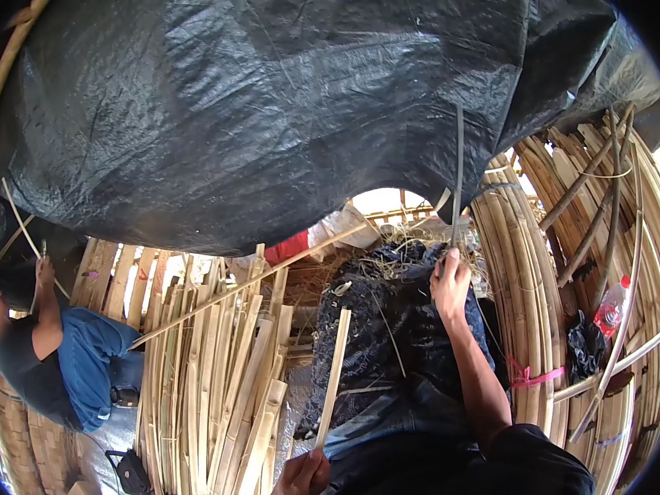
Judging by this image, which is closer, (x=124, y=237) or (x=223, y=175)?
(x=223, y=175)

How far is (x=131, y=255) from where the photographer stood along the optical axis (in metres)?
0.793

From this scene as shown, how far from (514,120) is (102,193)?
3.592ft

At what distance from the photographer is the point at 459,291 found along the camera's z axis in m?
0.404

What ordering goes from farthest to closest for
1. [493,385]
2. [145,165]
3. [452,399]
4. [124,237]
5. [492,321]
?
[124,237] → [492,321] → [145,165] → [452,399] → [493,385]

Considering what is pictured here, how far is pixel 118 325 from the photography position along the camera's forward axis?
65.3 cm

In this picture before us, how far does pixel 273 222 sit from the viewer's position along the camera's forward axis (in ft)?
2.435

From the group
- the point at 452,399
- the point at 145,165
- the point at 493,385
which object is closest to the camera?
the point at 493,385

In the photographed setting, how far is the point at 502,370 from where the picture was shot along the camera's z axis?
1.451 ft

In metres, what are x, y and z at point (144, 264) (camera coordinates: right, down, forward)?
(-0.799, 0.067, 0.881)

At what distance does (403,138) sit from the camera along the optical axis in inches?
25.55

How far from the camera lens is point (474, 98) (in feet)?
1.414

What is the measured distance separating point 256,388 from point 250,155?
1.879ft

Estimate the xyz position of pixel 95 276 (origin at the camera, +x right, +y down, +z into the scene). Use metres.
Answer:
(-0.942, 0.109, 0.688)

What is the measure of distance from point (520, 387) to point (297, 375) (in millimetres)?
564

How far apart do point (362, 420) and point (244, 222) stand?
592mm

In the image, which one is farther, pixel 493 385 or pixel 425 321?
pixel 425 321

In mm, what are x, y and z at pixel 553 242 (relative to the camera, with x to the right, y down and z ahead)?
(789, -25, 629)

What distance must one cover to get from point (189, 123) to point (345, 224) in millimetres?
817

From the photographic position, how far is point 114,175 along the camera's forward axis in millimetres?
454

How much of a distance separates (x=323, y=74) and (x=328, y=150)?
0.611ft

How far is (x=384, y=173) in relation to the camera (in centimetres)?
79.2
